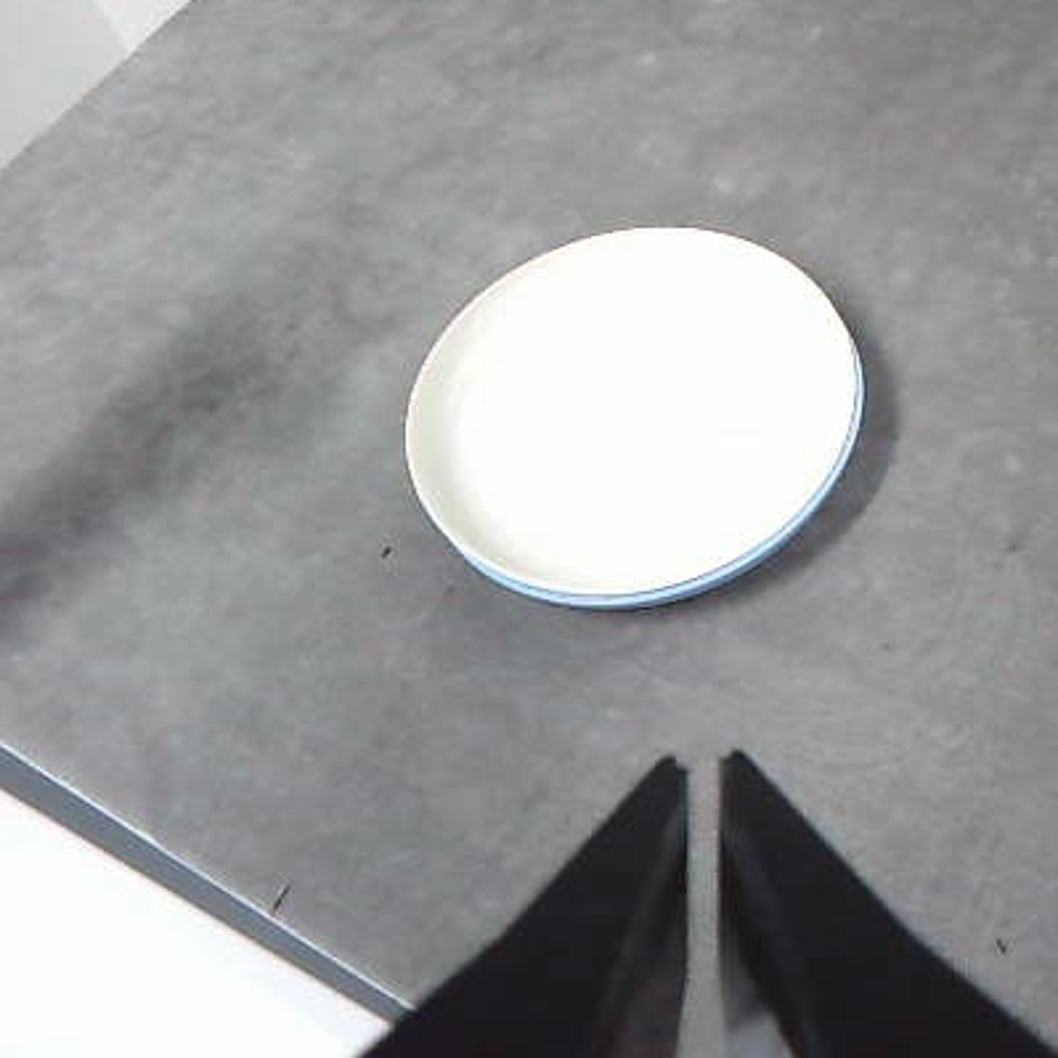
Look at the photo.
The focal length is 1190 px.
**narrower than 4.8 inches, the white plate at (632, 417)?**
no

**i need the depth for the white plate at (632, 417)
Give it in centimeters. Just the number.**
54.3

